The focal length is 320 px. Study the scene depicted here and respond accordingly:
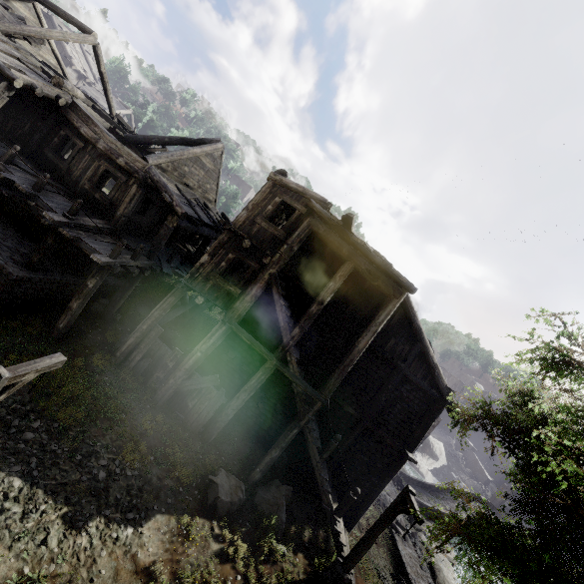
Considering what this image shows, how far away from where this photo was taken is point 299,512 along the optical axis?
514 inches

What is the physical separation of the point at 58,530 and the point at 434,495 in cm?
3344

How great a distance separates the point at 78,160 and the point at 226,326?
31.9 ft

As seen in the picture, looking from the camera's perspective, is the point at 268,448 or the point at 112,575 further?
the point at 268,448

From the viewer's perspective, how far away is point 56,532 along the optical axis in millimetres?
7483

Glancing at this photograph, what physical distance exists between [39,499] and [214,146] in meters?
15.7

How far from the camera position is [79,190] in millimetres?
13750

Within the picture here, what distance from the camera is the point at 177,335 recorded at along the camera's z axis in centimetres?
1643

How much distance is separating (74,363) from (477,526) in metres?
13.0

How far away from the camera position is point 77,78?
1616 inches

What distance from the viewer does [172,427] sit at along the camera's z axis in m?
11.8

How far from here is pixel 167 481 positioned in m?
10.2

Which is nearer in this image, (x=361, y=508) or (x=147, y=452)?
(x=147, y=452)

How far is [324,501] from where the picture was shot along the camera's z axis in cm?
1224

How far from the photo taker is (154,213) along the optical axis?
16.0 meters

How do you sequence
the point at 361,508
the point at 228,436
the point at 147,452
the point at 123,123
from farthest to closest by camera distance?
the point at 123,123
the point at 361,508
the point at 228,436
the point at 147,452

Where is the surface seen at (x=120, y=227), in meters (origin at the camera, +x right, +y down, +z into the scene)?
(-7.33, -2.78, 13.75)

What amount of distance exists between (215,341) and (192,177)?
9.78 meters

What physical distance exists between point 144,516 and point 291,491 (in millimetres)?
5569

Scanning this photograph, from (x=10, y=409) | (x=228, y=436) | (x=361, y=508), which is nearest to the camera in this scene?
(x=10, y=409)

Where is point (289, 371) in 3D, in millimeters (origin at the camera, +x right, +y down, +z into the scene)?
(-118, 3051, 12232)

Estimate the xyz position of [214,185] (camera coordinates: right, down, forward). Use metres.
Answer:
(-4.79, -6.58, 19.74)
